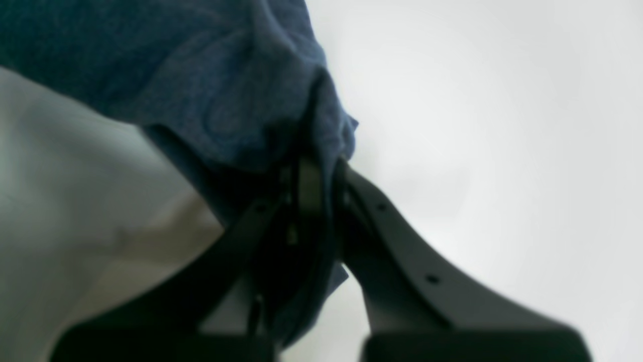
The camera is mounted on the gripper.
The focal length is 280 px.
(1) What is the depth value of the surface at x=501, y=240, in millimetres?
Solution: 199 mm
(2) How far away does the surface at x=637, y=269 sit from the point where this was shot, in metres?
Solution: 0.224 m
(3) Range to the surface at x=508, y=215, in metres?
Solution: 0.201 m
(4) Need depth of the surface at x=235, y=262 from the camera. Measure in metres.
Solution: 0.063 m
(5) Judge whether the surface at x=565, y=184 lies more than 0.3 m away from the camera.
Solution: No
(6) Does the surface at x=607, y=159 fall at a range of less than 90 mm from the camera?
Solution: No
